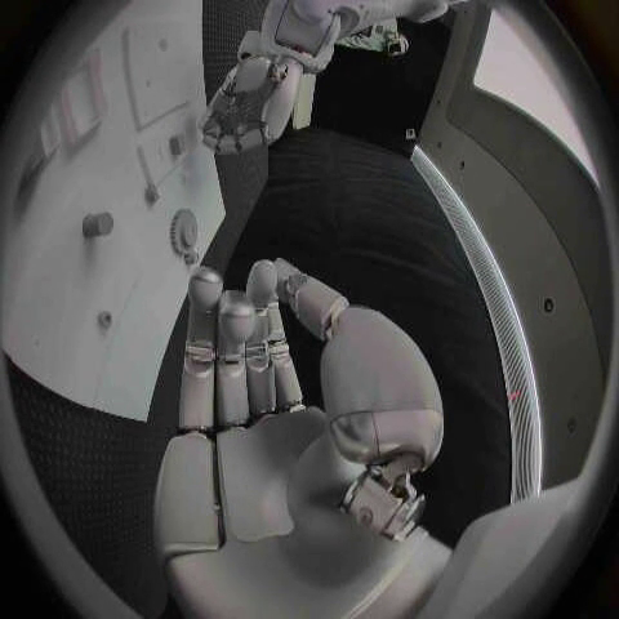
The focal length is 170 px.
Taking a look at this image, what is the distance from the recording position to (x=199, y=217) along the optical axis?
27.4cm

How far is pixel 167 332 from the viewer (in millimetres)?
228

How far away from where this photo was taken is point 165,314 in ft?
0.729

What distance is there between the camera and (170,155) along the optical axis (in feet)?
0.536

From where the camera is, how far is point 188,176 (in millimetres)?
216

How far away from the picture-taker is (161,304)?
21.1cm

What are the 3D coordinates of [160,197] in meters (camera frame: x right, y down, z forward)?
(-0.200, -0.121, 0.169)

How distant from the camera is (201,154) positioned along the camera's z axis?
231 mm

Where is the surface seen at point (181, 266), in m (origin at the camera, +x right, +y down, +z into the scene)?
(-0.214, -0.056, 0.248)

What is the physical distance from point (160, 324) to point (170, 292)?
0.148 ft

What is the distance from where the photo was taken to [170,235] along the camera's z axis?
0.208 m

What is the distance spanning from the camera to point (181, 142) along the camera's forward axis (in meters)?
0.157

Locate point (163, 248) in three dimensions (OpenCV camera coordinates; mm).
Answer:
(-210, -69, 197)
